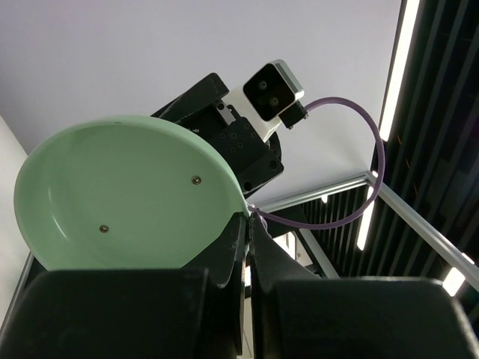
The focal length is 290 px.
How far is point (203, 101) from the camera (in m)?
0.239
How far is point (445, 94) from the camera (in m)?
1.875
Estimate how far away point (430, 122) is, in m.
1.996
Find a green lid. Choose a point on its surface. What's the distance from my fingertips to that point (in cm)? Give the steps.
Where the fingertips would meet: at (245, 217), depth ≈ 14.9 cm
Green lid: at (120, 191), depth ≈ 16.1 cm
Forward = object depth - fingertip depth = 16.1 - 14.9 = 1.2 cm
Right of the fingertips ≈ -6.9 cm
Down from the fingertips ≈ -1.3 cm
Straight-line distance = √(forward² + right² + down²) = √(1.2² + (-6.9)² + (-1.3)²) = 7.1 cm
